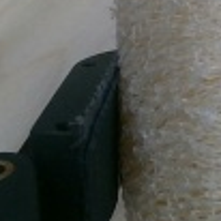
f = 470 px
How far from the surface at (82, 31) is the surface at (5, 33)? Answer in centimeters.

Straight line: 2.7 cm.

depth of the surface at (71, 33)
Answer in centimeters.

Around 17.1 cm.

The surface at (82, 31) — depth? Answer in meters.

0.171 m or so.

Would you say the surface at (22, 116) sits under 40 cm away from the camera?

yes

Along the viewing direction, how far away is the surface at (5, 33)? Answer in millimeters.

175 mm, roughly.

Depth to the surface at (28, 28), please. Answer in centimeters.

The camera is 17.4 cm from the surface at (28, 28).

